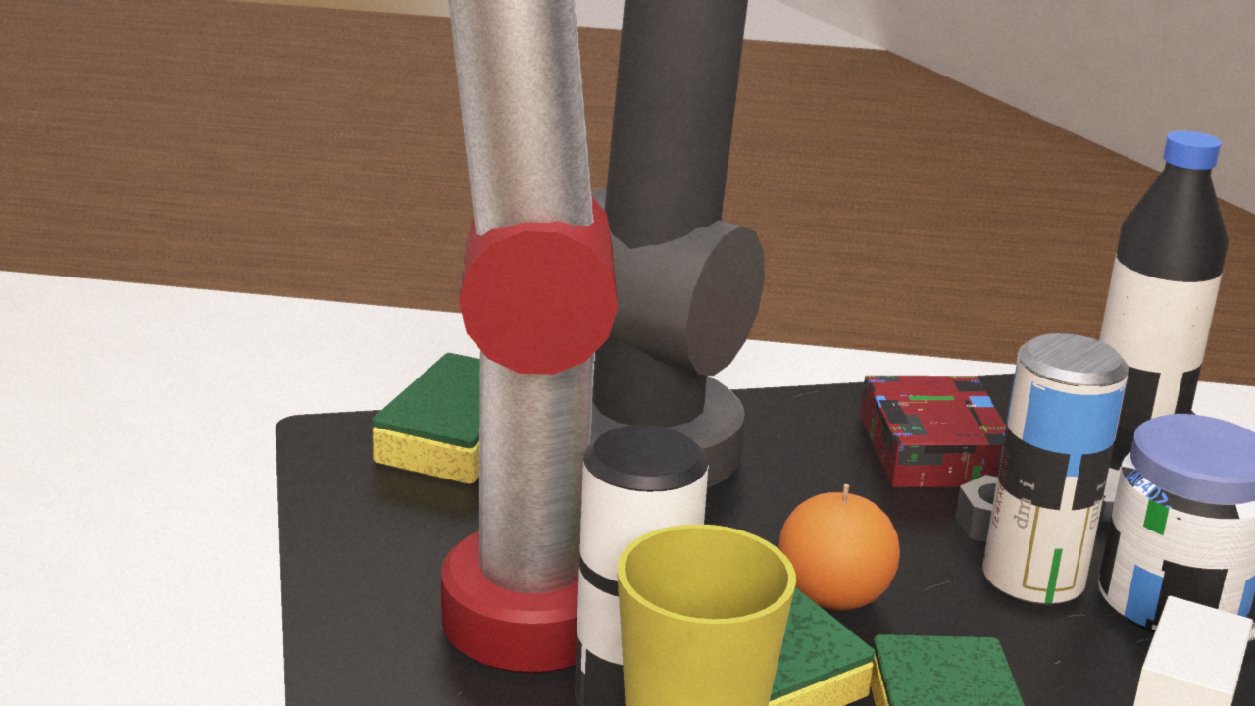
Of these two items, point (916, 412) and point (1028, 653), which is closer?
point (1028, 653)

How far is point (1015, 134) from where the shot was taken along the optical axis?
4.507 metres

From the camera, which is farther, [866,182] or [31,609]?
[866,182]

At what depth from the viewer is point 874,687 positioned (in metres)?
0.748

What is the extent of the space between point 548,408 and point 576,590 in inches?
3.91

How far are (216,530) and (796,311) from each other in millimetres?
2542

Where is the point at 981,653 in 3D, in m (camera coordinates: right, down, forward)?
(0.164, 0.139, 0.743)

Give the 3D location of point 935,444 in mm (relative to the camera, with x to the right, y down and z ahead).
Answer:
(177, 52, 919)

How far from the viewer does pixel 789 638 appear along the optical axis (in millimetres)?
745

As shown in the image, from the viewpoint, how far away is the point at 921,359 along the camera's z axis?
1090 mm

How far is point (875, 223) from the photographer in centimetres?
381.8

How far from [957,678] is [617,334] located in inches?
10.69

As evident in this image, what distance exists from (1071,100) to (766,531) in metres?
3.925

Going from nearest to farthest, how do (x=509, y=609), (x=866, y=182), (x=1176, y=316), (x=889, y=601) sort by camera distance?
(x=509, y=609)
(x=889, y=601)
(x=1176, y=316)
(x=866, y=182)

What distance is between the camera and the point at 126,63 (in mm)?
4749

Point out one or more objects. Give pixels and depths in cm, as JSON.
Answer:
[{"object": "can", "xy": [1054, 468], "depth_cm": 78.8}, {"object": "box", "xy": [1193, 657], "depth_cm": 71.2}]

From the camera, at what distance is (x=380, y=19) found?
5.358 m

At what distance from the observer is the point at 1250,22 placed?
3919 millimetres
